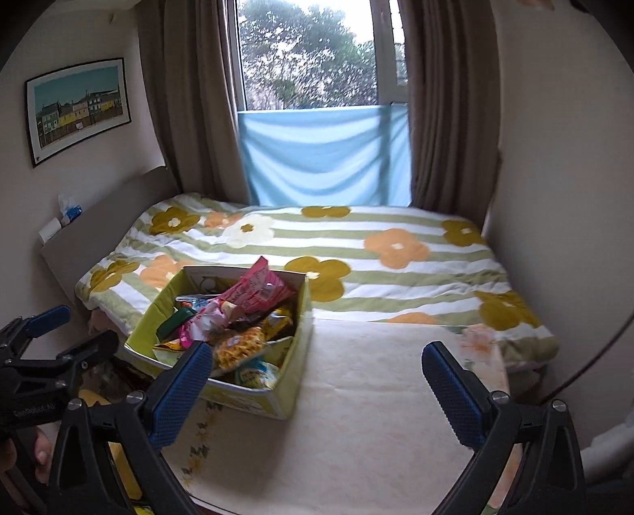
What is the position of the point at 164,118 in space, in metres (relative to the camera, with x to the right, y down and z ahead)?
(-1.074, -1.011, 1.321)

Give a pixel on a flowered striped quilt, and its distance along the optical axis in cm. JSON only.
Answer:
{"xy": [396, 264], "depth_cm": 92.6}

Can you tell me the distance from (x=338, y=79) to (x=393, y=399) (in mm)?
1537

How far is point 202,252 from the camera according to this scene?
41.72 inches

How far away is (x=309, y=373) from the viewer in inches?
16.24

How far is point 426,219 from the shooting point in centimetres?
117.2

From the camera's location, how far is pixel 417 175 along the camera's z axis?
1.284 m

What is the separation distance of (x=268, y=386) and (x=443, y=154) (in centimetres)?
137.5

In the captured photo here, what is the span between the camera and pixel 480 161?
1091 millimetres

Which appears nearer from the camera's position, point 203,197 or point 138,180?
point 138,180

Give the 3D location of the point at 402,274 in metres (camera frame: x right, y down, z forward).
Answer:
(0.318, 0.059, 0.884)

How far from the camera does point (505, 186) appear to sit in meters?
0.990

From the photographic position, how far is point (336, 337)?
1.556 ft

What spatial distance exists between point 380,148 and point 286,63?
79.7cm

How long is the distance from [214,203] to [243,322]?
4.082 ft

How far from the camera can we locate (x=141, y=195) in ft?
3.948

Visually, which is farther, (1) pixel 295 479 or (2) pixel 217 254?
(2) pixel 217 254

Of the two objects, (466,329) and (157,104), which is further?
(157,104)
